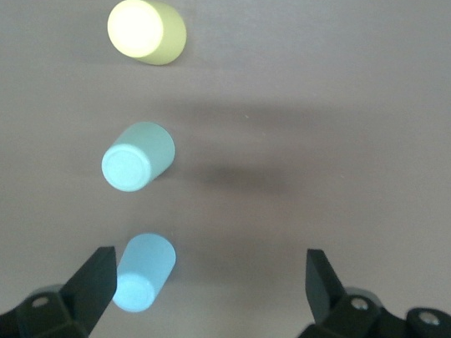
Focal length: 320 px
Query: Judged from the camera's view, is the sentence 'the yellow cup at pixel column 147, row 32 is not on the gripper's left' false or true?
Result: False
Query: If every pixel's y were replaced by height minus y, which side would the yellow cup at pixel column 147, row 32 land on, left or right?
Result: Left
